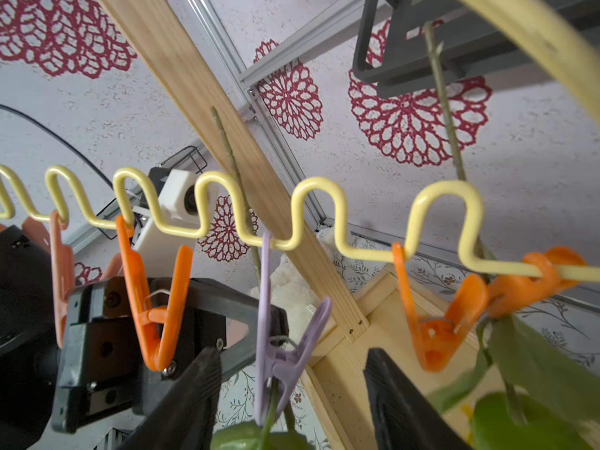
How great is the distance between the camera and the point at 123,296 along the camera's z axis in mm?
131

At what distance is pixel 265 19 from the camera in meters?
0.452

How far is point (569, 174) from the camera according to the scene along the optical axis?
11.98 inches

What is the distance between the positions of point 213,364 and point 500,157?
41.1cm

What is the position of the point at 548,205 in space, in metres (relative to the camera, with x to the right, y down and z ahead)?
(0.327, -0.024, 0.341)

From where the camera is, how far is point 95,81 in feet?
1.534

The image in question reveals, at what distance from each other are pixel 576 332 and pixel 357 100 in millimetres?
428

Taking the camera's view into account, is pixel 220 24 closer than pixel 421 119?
No

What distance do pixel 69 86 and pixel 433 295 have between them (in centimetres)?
71.7

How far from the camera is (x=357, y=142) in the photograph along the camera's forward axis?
0.498 metres

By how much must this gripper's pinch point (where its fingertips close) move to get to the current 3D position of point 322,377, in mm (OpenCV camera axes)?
(39, 191, 334)

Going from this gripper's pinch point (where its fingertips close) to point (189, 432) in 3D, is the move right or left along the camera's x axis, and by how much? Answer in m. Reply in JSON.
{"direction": "left", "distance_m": 0.027}

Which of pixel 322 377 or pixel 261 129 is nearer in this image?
pixel 322 377

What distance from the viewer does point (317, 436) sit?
379 millimetres

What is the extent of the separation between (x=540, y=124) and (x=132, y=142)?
0.670 meters

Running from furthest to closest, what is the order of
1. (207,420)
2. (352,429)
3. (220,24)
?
(220,24)
(352,429)
(207,420)

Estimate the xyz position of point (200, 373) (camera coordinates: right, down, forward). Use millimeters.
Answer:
(-32, 43, 79)

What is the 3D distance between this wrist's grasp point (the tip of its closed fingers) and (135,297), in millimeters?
81

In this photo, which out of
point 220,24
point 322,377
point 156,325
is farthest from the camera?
point 220,24

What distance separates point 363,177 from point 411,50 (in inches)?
12.25

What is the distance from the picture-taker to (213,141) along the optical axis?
261 millimetres

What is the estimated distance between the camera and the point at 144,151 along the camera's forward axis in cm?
53.4

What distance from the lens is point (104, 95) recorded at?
47.8 centimetres

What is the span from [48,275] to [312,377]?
366mm

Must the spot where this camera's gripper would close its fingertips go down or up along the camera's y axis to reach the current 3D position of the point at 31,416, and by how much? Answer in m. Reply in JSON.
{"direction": "down", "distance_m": 0.064}

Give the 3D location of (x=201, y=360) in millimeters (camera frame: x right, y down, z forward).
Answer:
(-33, 42, 84)

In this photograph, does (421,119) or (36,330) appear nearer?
(36,330)
